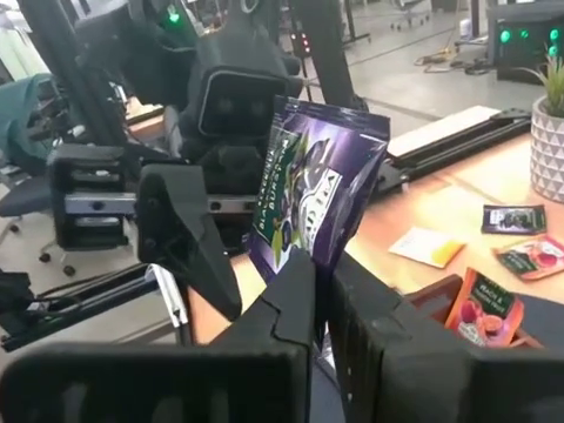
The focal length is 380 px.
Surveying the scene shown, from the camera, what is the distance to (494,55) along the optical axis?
143.77 inches

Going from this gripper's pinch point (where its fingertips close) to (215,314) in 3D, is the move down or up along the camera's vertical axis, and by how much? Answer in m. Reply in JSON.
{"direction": "down", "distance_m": 0.126}

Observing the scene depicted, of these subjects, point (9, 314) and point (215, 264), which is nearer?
point (215, 264)

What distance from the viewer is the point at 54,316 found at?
594 mm

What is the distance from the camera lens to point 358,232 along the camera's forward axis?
24.07 inches

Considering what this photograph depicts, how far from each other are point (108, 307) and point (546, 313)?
1.969 feet

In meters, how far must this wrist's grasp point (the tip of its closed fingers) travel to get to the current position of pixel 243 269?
0.484

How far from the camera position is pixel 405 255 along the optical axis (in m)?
0.532

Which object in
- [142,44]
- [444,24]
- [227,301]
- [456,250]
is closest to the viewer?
[227,301]

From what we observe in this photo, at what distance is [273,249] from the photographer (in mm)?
136

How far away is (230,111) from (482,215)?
19.27 inches

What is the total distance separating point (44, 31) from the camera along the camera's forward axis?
1.472 ft

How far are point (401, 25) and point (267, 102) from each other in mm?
5741

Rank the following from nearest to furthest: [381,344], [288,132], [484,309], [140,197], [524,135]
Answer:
[381,344] → [288,132] → [140,197] → [484,309] → [524,135]

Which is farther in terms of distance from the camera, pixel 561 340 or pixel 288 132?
pixel 561 340

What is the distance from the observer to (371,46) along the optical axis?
5.071 m

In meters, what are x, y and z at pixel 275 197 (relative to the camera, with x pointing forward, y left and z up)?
(0.138, 0.002, 0.005)

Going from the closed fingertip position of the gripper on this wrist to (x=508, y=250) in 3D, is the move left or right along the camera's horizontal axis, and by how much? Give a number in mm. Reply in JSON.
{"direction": "right", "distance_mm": 280}

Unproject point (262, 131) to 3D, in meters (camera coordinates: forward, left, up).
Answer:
(0.213, 0.011, 0.045)

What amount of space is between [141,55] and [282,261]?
0.591ft

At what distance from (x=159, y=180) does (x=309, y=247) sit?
0.106 meters

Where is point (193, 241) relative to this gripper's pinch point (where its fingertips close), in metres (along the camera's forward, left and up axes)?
(0.066, 0.052, 0.005)

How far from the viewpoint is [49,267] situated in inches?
100.99

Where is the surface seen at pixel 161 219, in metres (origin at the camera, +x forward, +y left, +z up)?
(0.193, 0.061, -0.004)

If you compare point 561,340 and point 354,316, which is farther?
point 561,340

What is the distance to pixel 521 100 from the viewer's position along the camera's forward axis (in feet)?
10.096

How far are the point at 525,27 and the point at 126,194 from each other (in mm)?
4162
